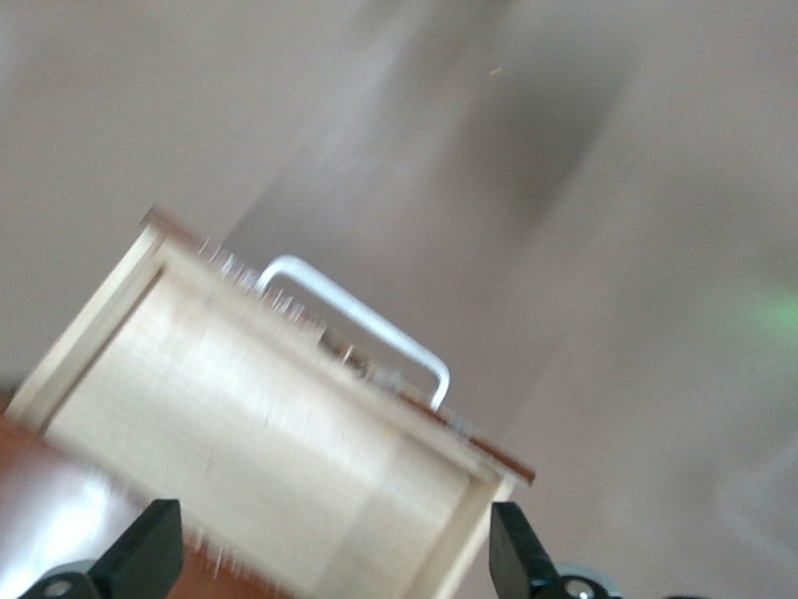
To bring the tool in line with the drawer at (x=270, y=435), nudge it left.
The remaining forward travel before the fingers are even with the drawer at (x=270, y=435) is 9.3 in.
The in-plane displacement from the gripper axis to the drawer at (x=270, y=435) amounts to 2.6 in to the left and 1.5 in down.
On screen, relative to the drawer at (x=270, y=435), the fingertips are lower.
